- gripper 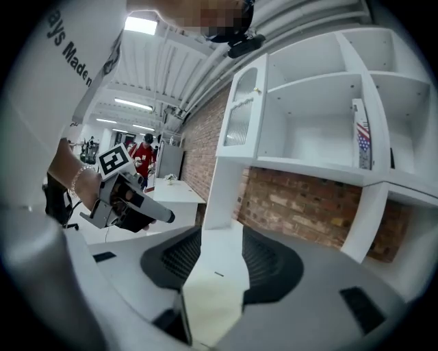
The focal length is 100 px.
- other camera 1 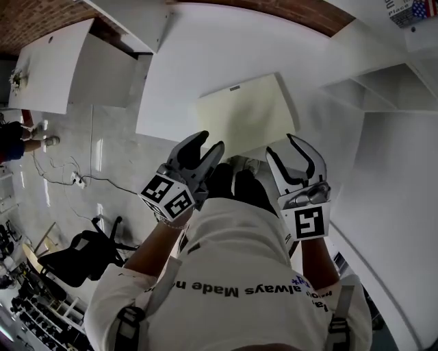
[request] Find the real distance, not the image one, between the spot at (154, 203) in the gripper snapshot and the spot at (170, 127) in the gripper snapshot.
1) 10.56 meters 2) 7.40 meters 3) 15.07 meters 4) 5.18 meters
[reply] 4) 5.18 meters
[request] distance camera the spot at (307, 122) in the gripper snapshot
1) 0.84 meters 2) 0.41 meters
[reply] 2) 0.41 meters
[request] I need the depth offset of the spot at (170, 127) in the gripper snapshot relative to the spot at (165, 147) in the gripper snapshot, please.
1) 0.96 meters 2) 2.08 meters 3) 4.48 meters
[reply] 2) 2.08 meters
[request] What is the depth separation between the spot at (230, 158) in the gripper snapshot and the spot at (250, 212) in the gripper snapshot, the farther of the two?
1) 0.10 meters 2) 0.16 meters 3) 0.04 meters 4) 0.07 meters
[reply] 2) 0.16 meters
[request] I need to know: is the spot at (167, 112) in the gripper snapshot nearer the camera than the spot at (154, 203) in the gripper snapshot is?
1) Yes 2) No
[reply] 2) No
